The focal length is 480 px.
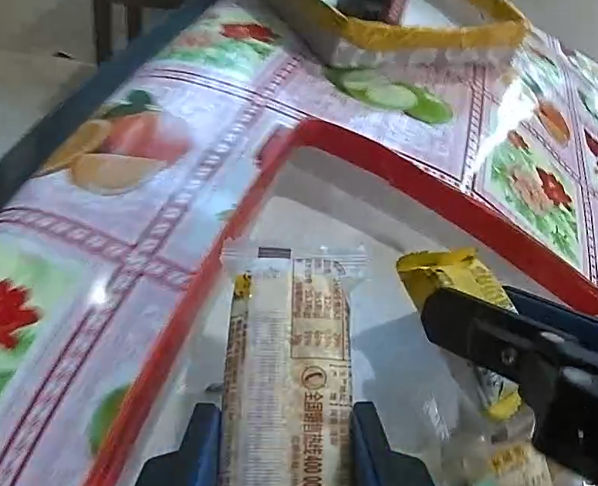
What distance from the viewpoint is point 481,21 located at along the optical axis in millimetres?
366

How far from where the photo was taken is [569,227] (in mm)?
291

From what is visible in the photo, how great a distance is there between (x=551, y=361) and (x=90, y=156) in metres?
0.203

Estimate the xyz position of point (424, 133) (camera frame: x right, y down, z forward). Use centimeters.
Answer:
(7.3, -6.6, 27.0)

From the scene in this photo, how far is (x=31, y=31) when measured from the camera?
4.831ft

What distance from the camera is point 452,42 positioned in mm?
301

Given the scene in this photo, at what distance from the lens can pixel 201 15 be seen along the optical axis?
1.093 ft

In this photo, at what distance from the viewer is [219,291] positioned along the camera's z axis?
161 millimetres

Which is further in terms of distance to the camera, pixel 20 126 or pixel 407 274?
pixel 20 126

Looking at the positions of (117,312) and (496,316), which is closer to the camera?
(496,316)

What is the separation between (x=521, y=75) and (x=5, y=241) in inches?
16.23

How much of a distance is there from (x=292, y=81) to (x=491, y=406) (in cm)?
21.1

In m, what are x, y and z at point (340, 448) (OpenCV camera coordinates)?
(0.010, 0.049, 0.106)

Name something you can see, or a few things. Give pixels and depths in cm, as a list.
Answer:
- long biscuit bar [287,423]: 10.8 cm

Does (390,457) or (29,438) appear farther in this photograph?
(29,438)

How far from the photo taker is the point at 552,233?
276 mm

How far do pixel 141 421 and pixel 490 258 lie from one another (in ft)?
0.541

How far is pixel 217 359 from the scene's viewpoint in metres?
0.151
